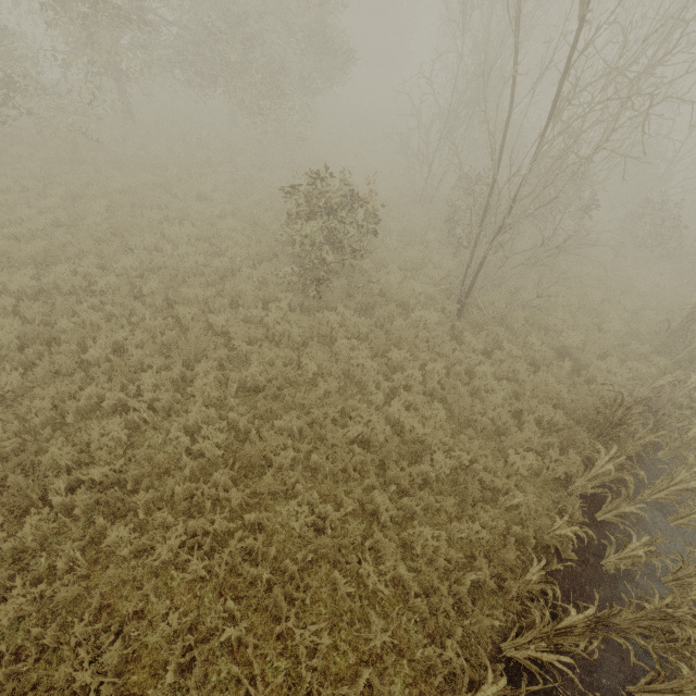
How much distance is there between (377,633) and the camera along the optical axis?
4688 millimetres

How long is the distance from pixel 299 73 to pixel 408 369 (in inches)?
691

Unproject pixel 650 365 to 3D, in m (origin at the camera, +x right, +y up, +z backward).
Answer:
(9.04, -0.54, -10.38)

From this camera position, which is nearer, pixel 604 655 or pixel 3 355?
pixel 604 655

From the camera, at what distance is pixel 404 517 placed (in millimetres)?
6090

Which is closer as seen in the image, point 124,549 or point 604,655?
point 124,549

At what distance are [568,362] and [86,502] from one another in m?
10.6

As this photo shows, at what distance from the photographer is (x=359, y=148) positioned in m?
20.3

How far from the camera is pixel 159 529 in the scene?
5297 mm

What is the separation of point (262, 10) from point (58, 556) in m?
20.8

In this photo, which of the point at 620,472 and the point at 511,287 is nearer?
the point at 620,472

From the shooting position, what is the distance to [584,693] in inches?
191

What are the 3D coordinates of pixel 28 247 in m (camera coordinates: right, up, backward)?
(-7.77, 2.45, -8.48)

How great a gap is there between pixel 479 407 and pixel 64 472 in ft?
24.9

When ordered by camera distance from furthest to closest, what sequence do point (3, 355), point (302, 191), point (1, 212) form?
point (1, 212)
point (302, 191)
point (3, 355)

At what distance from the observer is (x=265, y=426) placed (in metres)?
6.68

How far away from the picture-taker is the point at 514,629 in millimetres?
4730

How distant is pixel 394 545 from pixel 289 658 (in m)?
1.94

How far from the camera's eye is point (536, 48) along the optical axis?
84.2 feet

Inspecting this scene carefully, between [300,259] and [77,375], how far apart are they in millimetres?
6383

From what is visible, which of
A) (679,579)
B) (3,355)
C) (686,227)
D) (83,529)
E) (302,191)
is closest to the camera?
(83,529)

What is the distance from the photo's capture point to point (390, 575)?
17.4 ft
